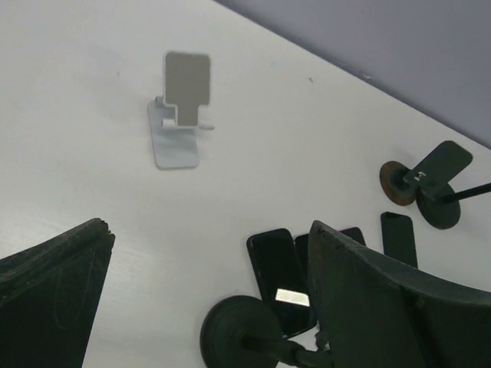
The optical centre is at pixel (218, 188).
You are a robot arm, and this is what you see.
Query: so where's the phone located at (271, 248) relative to the camera? x, y, z please, in centimetres, axes x right, y down, z forward.
Result: [8.0, 9.1, 49.8]
